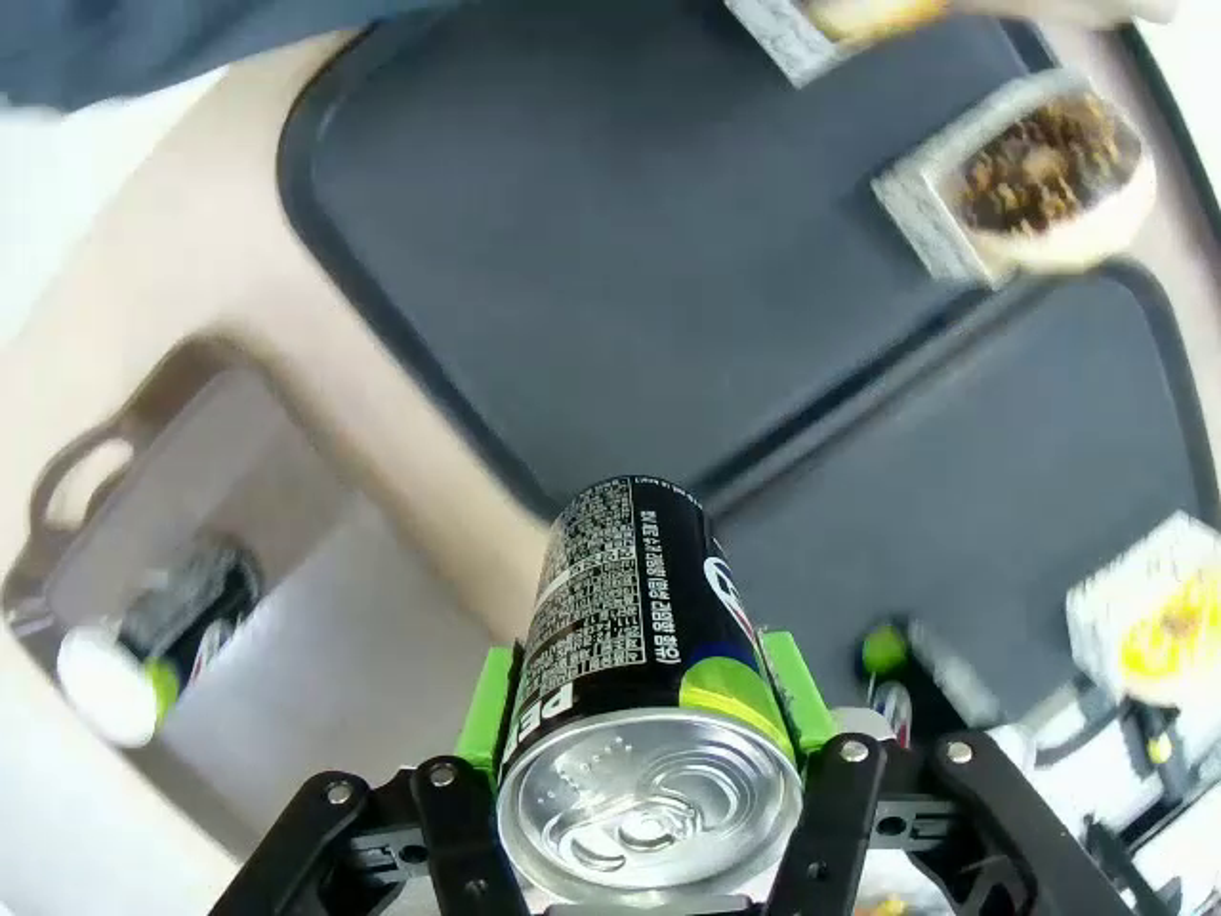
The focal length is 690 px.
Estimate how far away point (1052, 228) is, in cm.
20.2
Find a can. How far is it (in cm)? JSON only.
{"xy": [651, 787], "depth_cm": 9.8}
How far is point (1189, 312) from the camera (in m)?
0.294
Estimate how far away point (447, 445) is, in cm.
30.9
